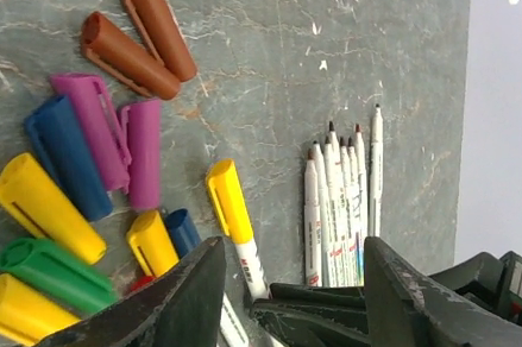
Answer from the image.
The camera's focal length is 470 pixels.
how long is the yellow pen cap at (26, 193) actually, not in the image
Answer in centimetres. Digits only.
3.7

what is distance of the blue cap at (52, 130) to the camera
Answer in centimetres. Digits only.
14.1

